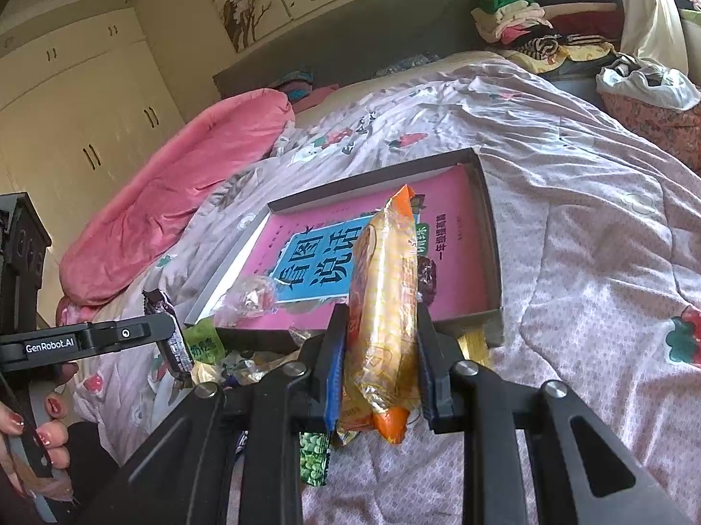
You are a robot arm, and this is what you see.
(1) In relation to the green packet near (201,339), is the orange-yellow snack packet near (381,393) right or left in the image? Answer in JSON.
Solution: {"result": "right"}
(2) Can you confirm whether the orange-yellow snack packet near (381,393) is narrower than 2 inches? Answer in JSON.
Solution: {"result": true}
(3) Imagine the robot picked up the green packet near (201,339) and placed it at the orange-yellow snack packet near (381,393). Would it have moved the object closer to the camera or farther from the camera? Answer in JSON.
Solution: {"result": "closer"}
